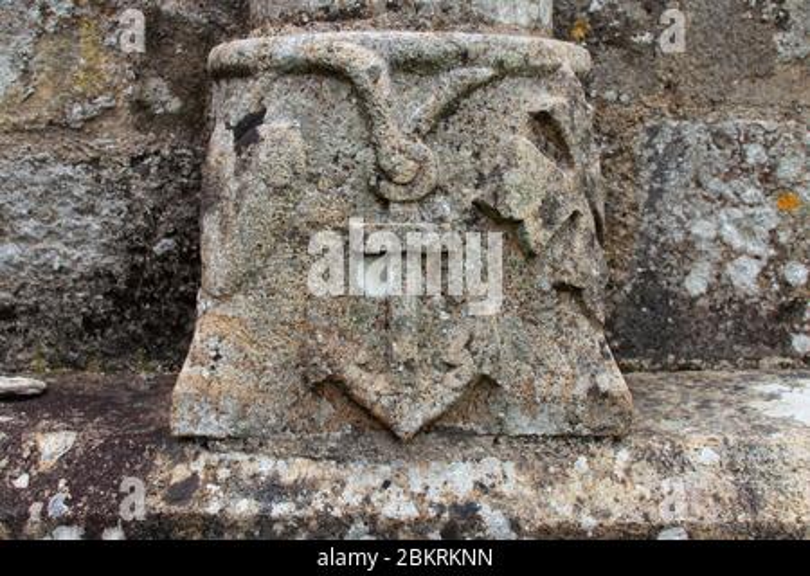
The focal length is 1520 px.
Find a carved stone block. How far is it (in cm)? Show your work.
Position in the image: (368, 209)
Endpoints: (206, 245), (602, 234)
Size in the image = √((602 - 206)² + (245 - 234)²) = 396 px
Physical size ≈ 33.0 cm
Depth = focal length × physical size / size in the image = 1520 × 33.0 / 396 = 126.7 cm
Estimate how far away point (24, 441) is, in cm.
129.5
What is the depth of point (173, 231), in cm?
148.7
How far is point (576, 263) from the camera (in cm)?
129.0
